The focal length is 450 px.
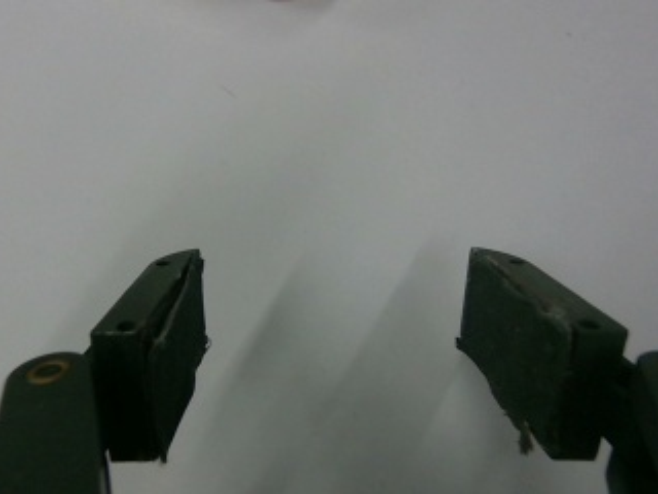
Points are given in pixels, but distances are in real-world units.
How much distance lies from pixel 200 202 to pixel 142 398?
0.089 m

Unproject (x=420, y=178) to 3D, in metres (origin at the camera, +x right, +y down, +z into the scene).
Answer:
(0.028, -0.021, 0.139)

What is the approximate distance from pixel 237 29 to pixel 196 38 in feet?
0.055

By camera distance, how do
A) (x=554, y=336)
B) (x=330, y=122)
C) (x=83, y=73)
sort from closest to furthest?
(x=554, y=336)
(x=330, y=122)
(x=83, y=73)

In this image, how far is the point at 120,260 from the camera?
0.470 ft

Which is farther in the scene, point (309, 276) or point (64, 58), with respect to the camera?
point (64, 58)

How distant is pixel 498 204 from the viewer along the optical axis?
0.132 metres

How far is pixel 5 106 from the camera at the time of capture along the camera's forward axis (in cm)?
17.0

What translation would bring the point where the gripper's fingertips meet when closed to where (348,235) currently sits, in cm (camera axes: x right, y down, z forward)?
(0.4, -1.1, 2.0)

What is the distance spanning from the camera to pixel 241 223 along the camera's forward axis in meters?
0.142

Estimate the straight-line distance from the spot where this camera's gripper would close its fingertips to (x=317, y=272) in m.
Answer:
0.021

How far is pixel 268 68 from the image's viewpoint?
160 millimetres

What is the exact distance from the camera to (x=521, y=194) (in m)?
0.132

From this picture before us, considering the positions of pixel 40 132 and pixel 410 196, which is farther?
pixel 40 132

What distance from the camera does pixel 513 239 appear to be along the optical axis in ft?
0.420

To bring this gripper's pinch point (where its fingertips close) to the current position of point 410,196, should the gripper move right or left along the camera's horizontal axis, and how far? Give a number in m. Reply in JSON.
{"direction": "right", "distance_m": 0.023}

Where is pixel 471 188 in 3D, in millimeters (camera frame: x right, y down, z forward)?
(42, -17, 135)

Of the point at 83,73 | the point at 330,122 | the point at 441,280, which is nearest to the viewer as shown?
the point at 441,280

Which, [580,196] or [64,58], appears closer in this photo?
[580,196]

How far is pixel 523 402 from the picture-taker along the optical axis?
0.081 metres

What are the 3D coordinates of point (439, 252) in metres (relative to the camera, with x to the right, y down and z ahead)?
(0.031, 0.001, 0.131)

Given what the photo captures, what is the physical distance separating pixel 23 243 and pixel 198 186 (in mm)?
64

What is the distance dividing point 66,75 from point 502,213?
0.560 ft

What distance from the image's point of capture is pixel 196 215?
145 millimetres

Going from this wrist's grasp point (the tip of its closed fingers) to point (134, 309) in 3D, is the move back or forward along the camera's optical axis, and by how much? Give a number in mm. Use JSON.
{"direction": "back", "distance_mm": 41}

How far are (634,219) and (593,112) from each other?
1.39 inches

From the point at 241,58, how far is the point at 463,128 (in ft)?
0.275
